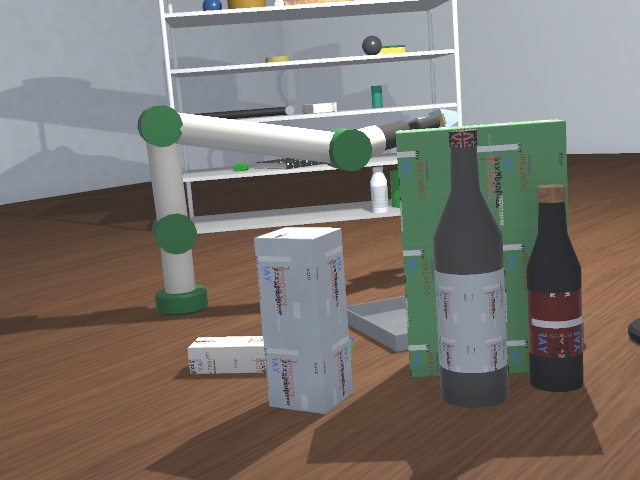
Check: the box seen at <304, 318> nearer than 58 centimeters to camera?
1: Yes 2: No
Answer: 2
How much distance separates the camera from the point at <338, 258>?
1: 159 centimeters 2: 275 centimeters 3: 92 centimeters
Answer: 3
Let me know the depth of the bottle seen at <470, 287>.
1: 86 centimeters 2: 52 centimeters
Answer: 1
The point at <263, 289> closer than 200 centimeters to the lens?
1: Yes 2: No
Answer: 1
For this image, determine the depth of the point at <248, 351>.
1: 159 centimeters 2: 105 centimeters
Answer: 2
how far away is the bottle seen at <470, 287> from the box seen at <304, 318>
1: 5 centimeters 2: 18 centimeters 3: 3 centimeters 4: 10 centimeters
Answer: 2
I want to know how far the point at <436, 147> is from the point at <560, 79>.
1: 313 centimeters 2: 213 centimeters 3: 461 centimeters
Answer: 1
